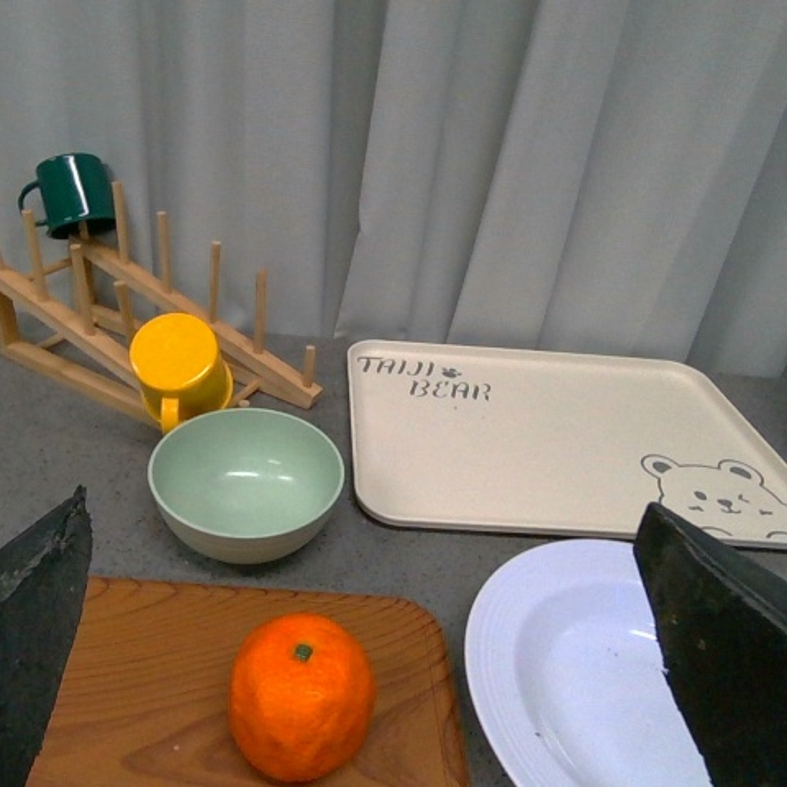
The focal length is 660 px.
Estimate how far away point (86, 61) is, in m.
0.616
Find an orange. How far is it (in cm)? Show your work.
Location: (304, 679)
Edges: (230, 697), (374, 697)
Apparent size = 374 − 230 = 144 px
True size ≈ 6.9 cm
Depth = focal length × true size / apparent size = 660 × 6.9 / 144 = 31.6 cm
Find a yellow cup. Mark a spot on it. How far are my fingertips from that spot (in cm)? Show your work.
Where the fingertips would meet: pixel (364, 522), depth ≈ 10.2 cm
Yellow cup: pixel (184, 376), depth ≈ 48.9 cm
Ahead = object depth − fingertip depth = 48.9 − 10.2 = 38.7 cm
Right of the fingertips ≈ -9.5 cm
Down from the fingertips ≈ -3.9 cm
Distance = √(ahead² + right² + down²) = √(38.7² + (-9.5)² + (-3.9)²) = 40.0 cm
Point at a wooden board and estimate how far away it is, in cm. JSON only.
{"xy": [140, 712], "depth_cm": 35.4}
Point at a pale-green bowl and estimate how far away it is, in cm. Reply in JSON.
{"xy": [245, 482], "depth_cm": 51.6}
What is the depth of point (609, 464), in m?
0.585
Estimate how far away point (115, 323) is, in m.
0.694
